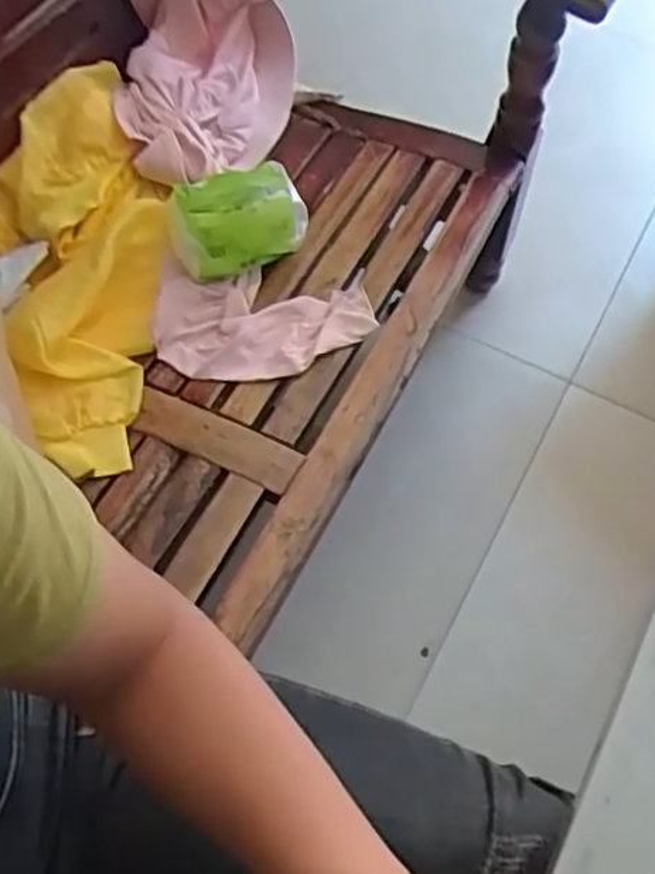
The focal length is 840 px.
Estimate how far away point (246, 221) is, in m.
0.825
